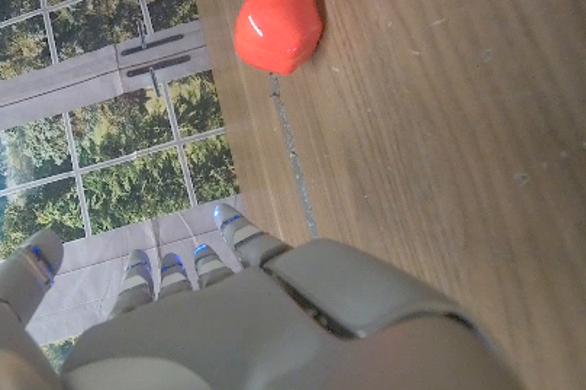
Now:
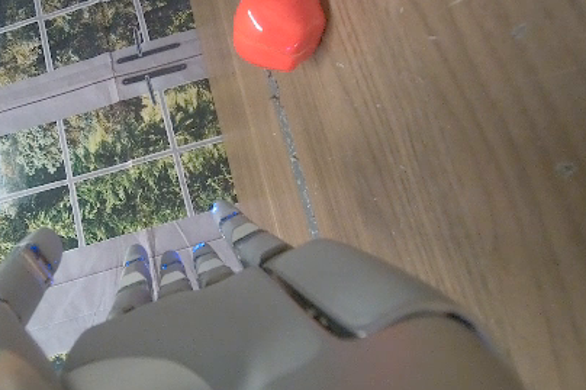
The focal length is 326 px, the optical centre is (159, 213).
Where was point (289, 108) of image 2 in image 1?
[288, 105]
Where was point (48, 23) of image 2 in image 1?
[53, 15]
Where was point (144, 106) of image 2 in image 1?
[148, 98]
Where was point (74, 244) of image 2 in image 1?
[81, 234]
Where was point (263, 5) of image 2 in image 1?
[263, 11]
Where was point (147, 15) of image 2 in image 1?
[150, 6]
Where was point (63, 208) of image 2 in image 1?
[70, 199]
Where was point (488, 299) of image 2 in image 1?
[459, 289]
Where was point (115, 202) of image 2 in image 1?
[120, 193]
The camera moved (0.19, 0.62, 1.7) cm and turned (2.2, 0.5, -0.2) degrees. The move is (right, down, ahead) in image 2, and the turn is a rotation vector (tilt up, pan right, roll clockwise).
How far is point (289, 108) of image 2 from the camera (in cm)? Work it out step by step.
Match in image 1: (288, 105)
Lens distortion: small, but non-square pixels can throw off triangulation
Depth ≈ 29.5 cm
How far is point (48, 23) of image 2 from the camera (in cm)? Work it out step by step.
Match in image 1: (53, 15)
Lens distortion: small, but non-square pixels can throw off triangulation
Depth ≈ 65.4 cm
